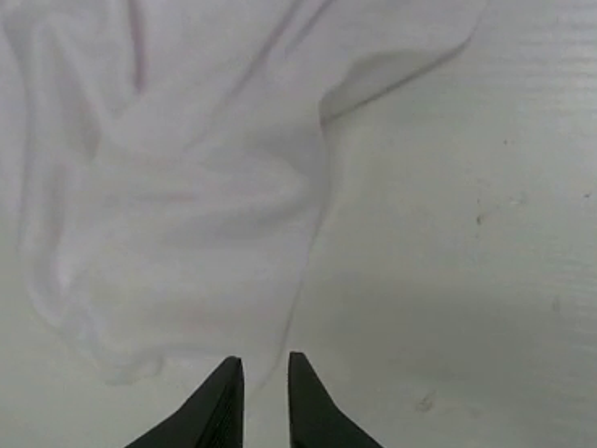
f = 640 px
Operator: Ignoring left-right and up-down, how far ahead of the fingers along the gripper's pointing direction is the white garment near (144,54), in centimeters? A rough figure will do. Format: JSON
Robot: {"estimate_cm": 13}
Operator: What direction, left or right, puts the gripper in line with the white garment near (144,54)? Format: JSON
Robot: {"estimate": "left"}
